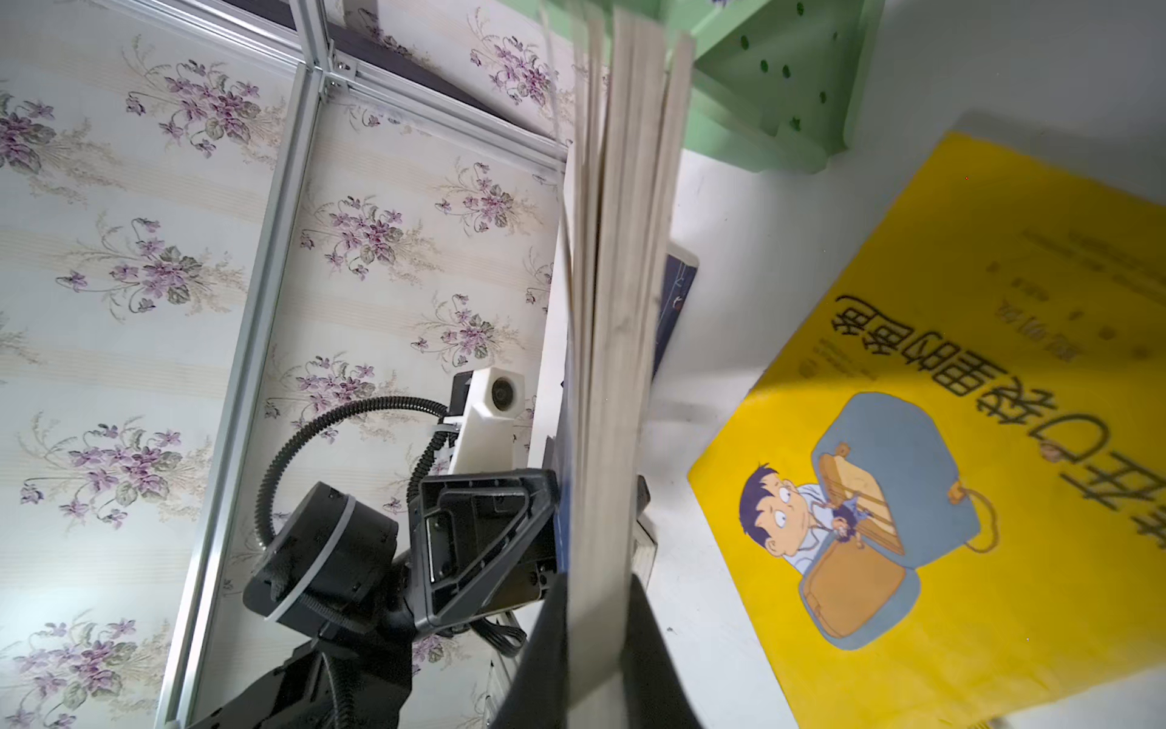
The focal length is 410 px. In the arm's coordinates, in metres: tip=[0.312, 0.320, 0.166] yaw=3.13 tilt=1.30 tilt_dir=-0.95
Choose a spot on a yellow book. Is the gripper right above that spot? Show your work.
Yellow book: at (929, 484)
Going straight down, the gripper lands at: (930, 579)
Gap right in the image ≈ 0.011 m
Gap up in the image ≈ 0.030 m
Image right, in the arm's axes = (cos(yaw), sin(yaw)) = (cos(3.13), sin(3.13)) = (-1.000, 0.012)
Image up, in the arm's axes = (-sin(yaw), cos(yaw)) = (-0.012, -1.000)
Move = gap right × image right + gap up × image up = 0.011 × (-1.000, 0.012) + 0.030 × (-0.012, -1.000) = (-0.011, -0.030) m
New position = tip + move = (0.312, 0.320) + (-0.011, -0.030) = (0.301, 0.290) m
Length of the move = √((-0.011)² + (-0.030)²) = 0.032 m
Lined up (within 0.02 m)? 0.032 ≥ 0.02, so no
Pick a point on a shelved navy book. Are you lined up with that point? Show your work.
Shelved navy book: at (686, 271)
Going straight down, the gripper lands at: (930, 579)
Gap right in the image ≈ -0.115 m
Gap up in the image ≈ 0.205 m
Image right, in the arm's axes = (cos(yaw), sin(yaw)) = (cos(3.13), sin(3.13)) = (-1.000, 0.012)
Image up, in the arm's axes = (-sin(yaw), cos(yaw)) = (-0.012, -1.000)
Move = gap right × image right + gap up × image up = -0.115 × (-1.000, 0.012) + 0.205 × (-0.012, -1.000) = (0.113, -0.206) m
New position = tip + move = (0.312, 0.320) + (0.113, -0.206) = (0.425, 0.114) m
Length of the move = √(0.113² + (-0.206)²) = 0.235 m
Lined up (within 0.02 m)? 0.235 ≥ 0.02, so no
